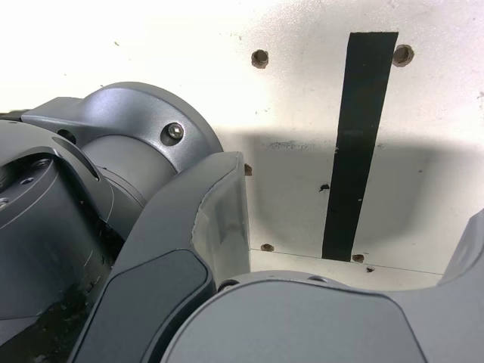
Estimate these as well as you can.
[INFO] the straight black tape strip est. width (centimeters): 2.0
